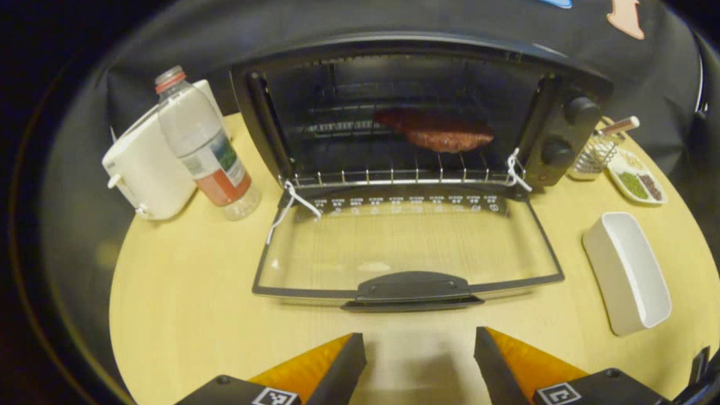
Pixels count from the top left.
How far away from the viewer does the surface at x=560, y=216 sit (mm)?

233

Depth to the surface at x=613, y=327, please. Use mm.

120

Estimate the distance from the camera to the surface at x=333, y=237. Use mm.

256

Give me the depth of the surface at x=227, y=245. Use mm.

273

Which is nearer to the camera, would you say: the surface at x=560, y=239 or the surface at x=581, y=270?

surface at x=581, y=270

